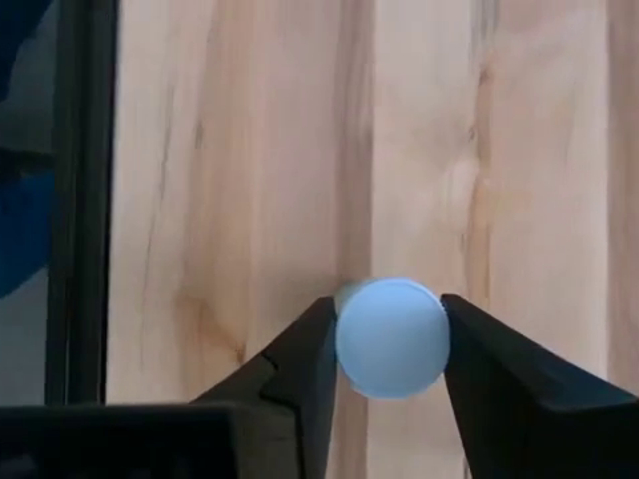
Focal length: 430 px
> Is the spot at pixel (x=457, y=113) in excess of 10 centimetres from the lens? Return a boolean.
true
